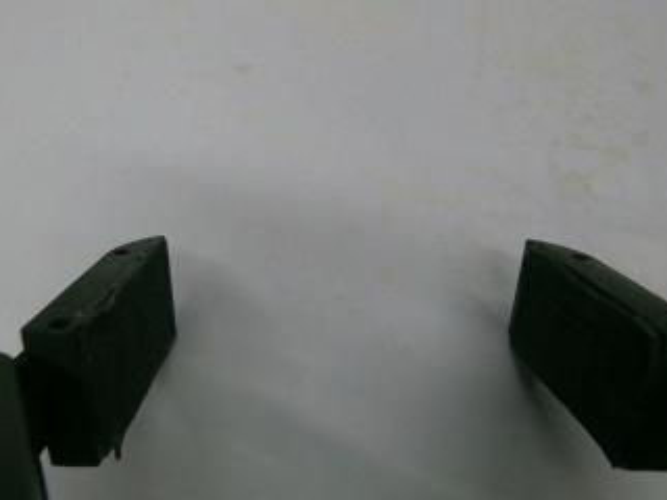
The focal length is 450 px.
In this picture, how far from the camera is point (232, 134), in centimetres? Round it. around 14 cm
Where along the depth axis is point (380, 248), counting from the camera, in centimetres? Round it. around 13 cm
Need depth of point (390, 311) from the camera. I need it in centimetres. Round it. around 12 cm
